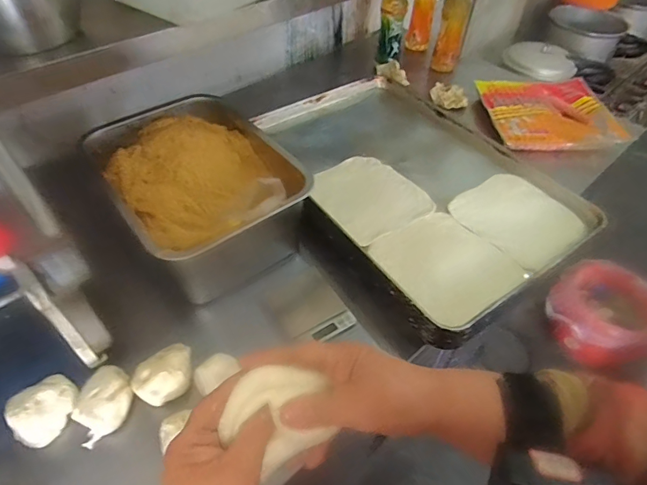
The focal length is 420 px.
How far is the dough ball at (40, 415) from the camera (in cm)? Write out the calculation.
Opposite edges: (8, 427), (78, 388)
Actual size ≈ 10.0 cm
Size in the image = √((78 − 8)² + (427 − 388)²) = 80 px
Depth = focal length × actual size ÷ size in the image = 420 × 10.0 ÷ 80 = 52.5 cm
